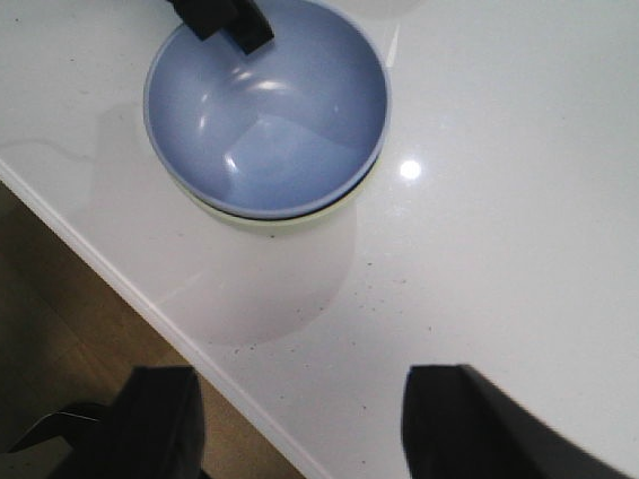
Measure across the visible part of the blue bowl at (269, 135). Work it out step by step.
Real span: about 13.7 cm
Opposite edges: (155, 150), (384, 73)
Span in pixels = sqrt((384 - 155)^2 + (150 - 73)^2) = 242 px
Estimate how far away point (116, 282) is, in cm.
35.2
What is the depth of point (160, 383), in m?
0.102
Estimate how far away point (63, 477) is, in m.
0.079
